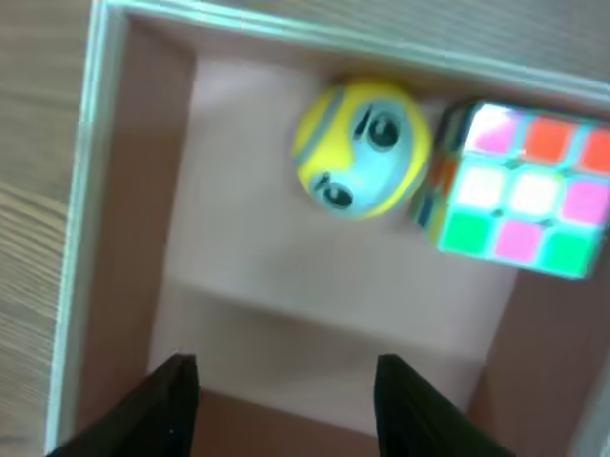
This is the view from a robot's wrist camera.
Prompt: Do you think the surface at (609, 125) or the surface at (450, 118) is closer to the camera? Use a full sentence.
Response: Looking at the surface at (609, 125) and the surface at (450, 118), what sits nearer the lens is the surface at (609, 125).

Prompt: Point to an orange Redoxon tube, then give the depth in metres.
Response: The camera can't see the orange Redoxon tube from here.

Prompt: At which pixel can you see a colored cube, and how far away, in metres?
Response: (530, 191), 0.157m

Prompt: Can you tell how far the surface at (384, 147) is from the camera? Use a full sentence.
Response: The camera is separated from the surface at (384, 147) by 0.156m.

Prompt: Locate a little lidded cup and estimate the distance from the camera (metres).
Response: I can't answer that: there isn't a little lidded cup in the photo.

